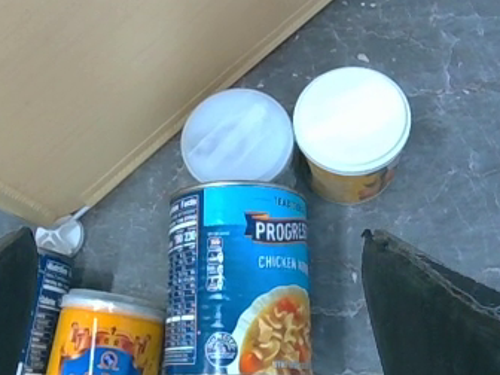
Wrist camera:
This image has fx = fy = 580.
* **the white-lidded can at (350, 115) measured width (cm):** 6.3
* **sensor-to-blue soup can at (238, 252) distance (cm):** 31.1
